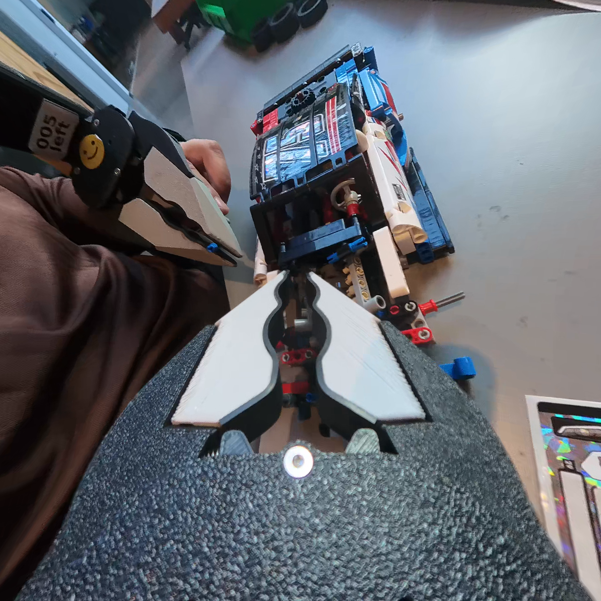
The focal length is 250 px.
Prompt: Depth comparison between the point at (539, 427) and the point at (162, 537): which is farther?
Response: the point at (539, 427)

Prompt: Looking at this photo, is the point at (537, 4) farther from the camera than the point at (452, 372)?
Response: yes

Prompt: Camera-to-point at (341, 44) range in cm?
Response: approximately 30.8 cm

